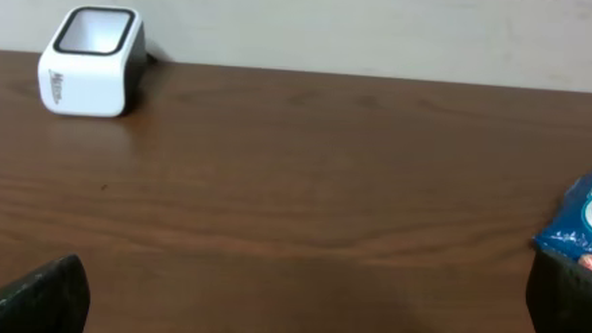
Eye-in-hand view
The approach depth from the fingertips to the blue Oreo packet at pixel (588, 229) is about 8.0 inches.
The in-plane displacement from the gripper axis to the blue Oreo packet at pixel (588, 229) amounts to 8.7 inches right and 5.3 inches down.
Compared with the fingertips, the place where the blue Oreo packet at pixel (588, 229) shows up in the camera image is higher.
